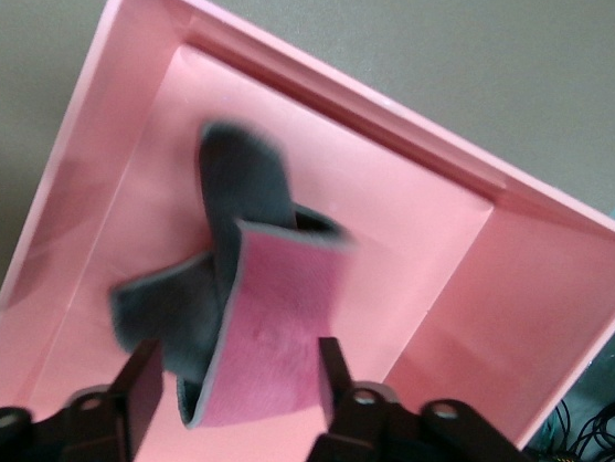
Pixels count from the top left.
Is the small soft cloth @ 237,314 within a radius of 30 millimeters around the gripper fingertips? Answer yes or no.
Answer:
no
